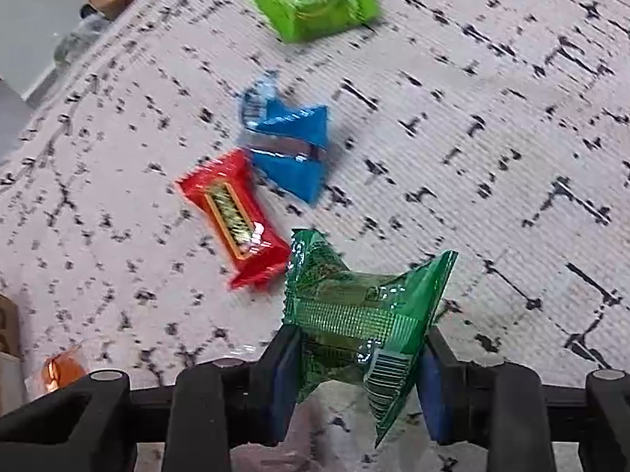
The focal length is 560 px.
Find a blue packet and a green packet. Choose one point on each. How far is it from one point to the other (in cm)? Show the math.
Blue packet: at (284, 139), depth ~ 23.3 cm
Green packet: at (334, 1), depth ~ 26.6 cm
Gap across the image ~ 7.6 cm
Depth gap = 26.6 - 23.3 = 3.3 cm
Total distance = sqrt(gap across the image**2 + depth gap**2) = sqrt(7.6**2 + 3.3**2) = 8.3 cm
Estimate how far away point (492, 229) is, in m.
0.204
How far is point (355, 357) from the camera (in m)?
0.125
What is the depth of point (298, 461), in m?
0.185
